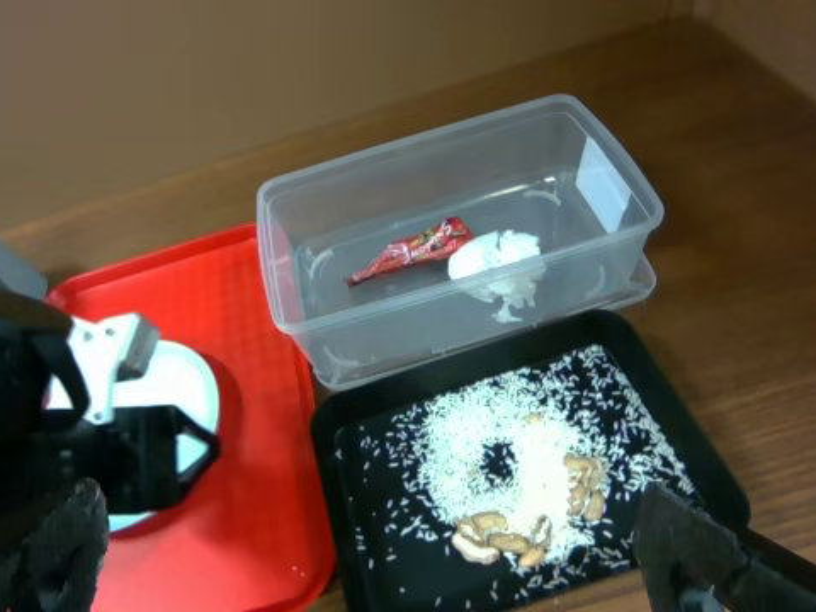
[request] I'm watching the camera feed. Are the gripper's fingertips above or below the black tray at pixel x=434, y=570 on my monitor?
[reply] In the camera image, the gripper's fingertips are above the black tray at pixel x=434, y=570.
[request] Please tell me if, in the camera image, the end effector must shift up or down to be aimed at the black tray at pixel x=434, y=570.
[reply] Move the hand down.
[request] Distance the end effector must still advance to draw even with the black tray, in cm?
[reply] Close to 20.9cm.
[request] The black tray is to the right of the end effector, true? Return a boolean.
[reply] True
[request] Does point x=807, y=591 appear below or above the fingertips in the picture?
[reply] Point x=807, y=591 appears below the fingertips in the picture.
